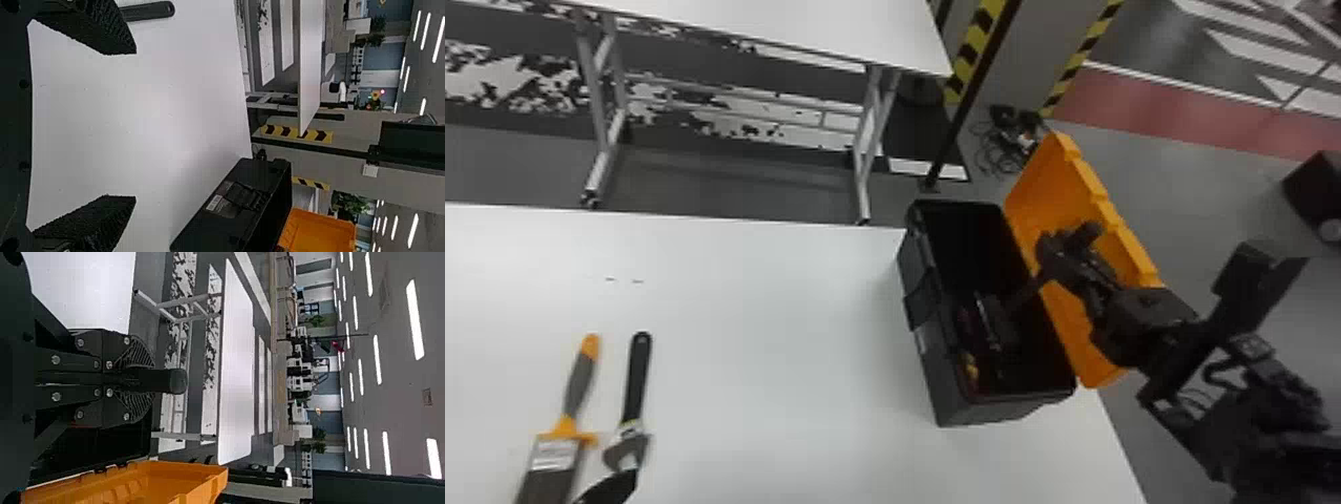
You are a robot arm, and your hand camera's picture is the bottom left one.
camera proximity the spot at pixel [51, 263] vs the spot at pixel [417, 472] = the spot at pixel [51, 263]
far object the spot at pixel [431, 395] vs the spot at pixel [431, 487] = the spot at pixel [431, 395]
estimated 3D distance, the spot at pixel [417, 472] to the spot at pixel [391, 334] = 264 cm
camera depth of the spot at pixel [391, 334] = 466 cm
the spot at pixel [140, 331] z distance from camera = 170 cm
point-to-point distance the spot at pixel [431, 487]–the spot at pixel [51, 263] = 172 cm
